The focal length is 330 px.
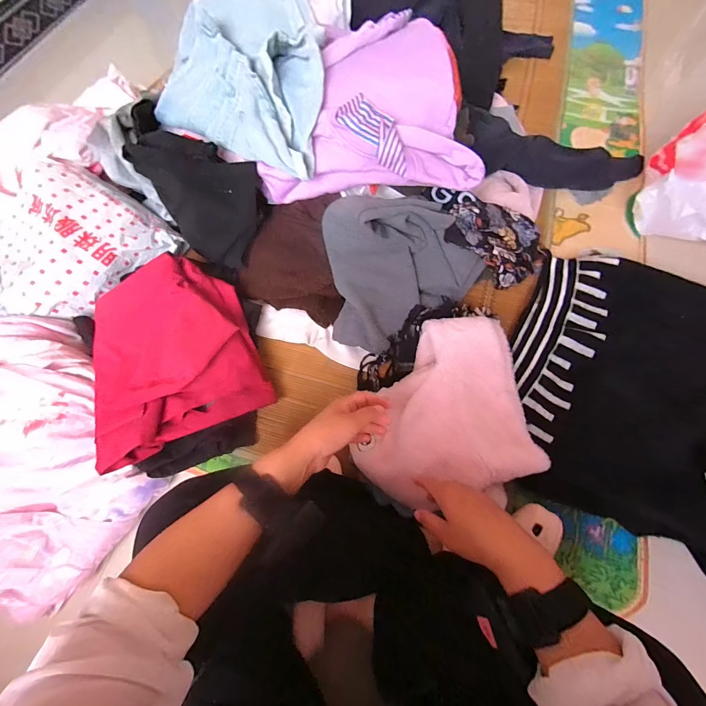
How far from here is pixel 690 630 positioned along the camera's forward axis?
0.501 meters

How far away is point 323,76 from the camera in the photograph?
20.96 inches

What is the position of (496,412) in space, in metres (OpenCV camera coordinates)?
(0.213, 0.088, 0.488)

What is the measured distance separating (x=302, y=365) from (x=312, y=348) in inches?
1.50

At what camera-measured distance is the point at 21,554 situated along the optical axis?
0.490m

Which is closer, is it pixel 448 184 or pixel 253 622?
pixel 253 622

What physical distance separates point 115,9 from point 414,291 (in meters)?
1.719

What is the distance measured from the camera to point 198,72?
630 millimetres

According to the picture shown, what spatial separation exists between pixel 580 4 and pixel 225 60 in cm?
117.6

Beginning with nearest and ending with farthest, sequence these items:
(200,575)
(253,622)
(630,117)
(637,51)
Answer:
(200,575)
(253,622)
(630,117)
(637,51)

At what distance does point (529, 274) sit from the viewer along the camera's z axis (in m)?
0.679

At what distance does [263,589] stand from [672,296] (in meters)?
0.788

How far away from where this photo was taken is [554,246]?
0.709m

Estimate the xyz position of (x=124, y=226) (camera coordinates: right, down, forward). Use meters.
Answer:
(-0.462, -0.255, 0.666)

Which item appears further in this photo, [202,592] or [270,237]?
[270,237]

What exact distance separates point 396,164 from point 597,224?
495 mm

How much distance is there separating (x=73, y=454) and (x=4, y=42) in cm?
145.9

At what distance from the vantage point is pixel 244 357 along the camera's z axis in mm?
581

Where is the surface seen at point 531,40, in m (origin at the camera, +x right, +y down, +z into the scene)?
(0.522, -0.916, 0.963)

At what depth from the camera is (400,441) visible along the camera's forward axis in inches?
19.36

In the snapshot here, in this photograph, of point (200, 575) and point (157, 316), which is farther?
point (157, 316)

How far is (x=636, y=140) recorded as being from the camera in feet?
2.690

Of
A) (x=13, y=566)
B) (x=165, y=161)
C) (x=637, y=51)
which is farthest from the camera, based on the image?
(x=637, y=51)
